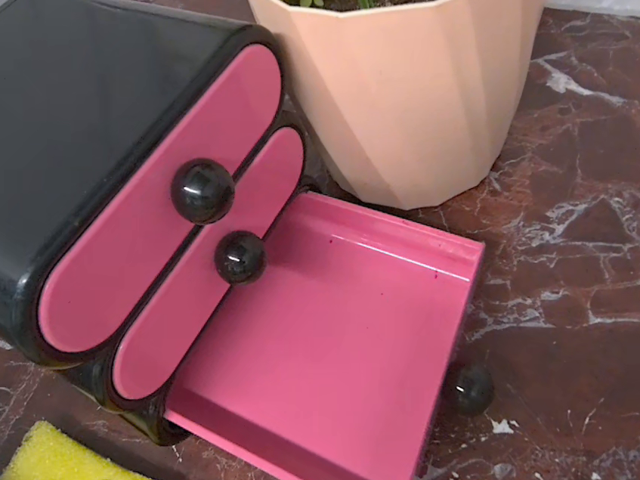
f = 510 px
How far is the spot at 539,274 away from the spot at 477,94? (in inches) 5.1 in
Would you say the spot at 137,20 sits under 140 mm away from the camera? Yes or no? No
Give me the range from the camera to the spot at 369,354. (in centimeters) 33.7 cm
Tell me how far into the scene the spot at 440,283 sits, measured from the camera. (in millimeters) 355 mm
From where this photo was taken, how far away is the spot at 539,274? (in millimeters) 356 mm
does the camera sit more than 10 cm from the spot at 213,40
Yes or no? Yes
